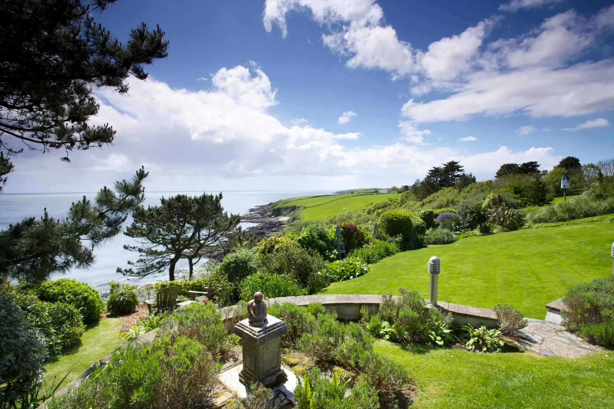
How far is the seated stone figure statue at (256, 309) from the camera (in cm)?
274.2
